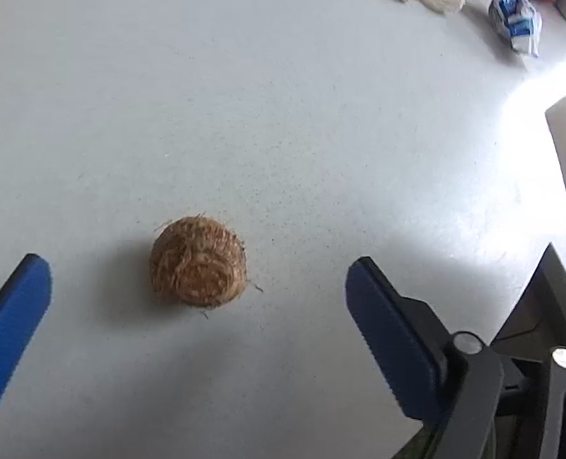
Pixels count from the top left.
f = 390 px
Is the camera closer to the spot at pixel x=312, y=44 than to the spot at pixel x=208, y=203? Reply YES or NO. NO.
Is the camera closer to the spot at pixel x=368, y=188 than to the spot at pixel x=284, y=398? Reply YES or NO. NO.
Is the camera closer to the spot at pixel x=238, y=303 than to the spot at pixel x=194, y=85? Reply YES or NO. YES.
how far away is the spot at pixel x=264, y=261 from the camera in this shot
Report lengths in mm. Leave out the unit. 154
